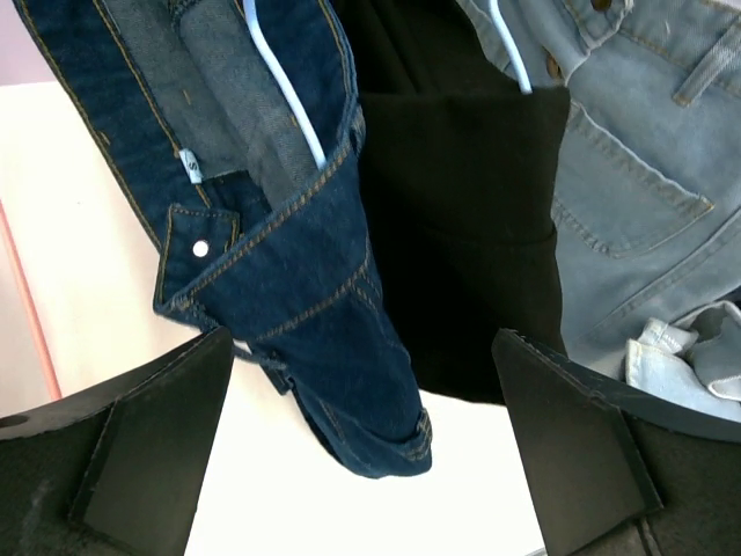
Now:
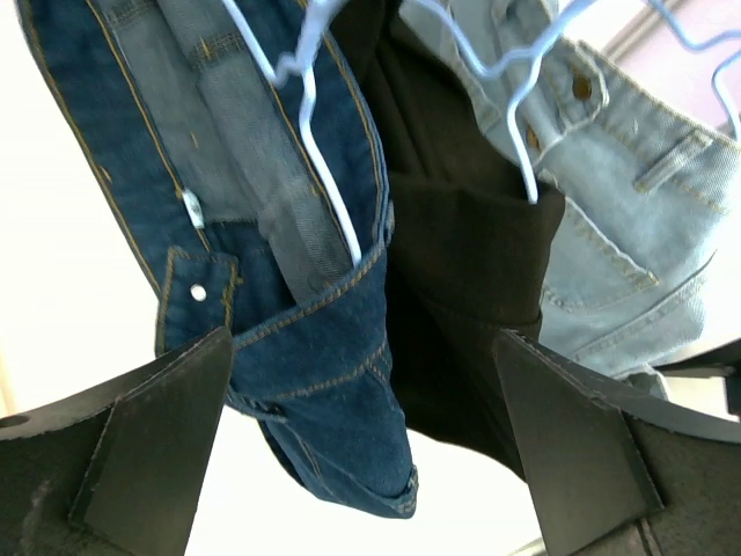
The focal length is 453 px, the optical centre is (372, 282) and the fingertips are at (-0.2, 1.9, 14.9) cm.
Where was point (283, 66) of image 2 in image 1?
out of view
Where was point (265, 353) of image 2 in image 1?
[243, 281]
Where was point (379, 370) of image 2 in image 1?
[364, 292]
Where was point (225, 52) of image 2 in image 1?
out of view
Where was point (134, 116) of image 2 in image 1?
[127, 78]
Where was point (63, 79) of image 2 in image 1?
[56, 46]
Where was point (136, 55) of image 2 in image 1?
[124, 18]
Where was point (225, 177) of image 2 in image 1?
[217, 129]
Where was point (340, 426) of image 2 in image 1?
[337, 365]
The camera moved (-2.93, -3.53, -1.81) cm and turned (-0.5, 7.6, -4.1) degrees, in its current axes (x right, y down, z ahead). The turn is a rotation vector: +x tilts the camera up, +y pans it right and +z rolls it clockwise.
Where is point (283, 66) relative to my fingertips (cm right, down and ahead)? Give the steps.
Match in image 1: out of view, so can't triangulate
Estimated depth ≈ 14.4 cm
Right of the camera = (x - centre x) × depth / focal length = (283 - 372) × 14.4 / 453 = -2.8 cm
Down from the camera = (y - centre y) × depth / focal length = (66 - 282) × 14.4 / 453 = -6.9 cm
From the fingertips = (right, down, depth) - fingertips = (-2.8, -6.9, 14.4) - (-0.2, 1.9, 14.9) = (-2.6, -8.8, -0.5) cm
Would the fingertips close on that exact spot? no
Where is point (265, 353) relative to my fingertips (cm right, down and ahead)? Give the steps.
Match in image 1: (243, 281)
Lens distortion: small
Without the rotation = (243, 281) rotated by (0.5, -7.6, 4.1) degrees = (176, 265)
Disparity in x = 176 - 265 = -89 px
Pixels from centre = 176 - 372 = -196 px
Depth = (focal length × move right - pixels from centre × move ahead) / disparity = (453 × (-2.93) - (-196) × (-1.81)) / (-89) = (-1327.29 - 354.76) / (-89) = -1682.05 / (-89) = 18.9 cm
Right of the camera = (x - centre x) × depth / focal length = (265 - 372) × 18.9 / 453 = -4.5 cm
Down from the camera = (y - centre y) × depth / focal length = (353 - 282) × 18.9 / 453 = 3.0 cm
From the fingertips = (right, down, depth) - fingertips = (-4.5, 3.0, 18.9) - (-0.2, 1.9, 14.9) = (-4.3, 1.1, 4.0) cm
Would the fingertips close on that exact spot? no
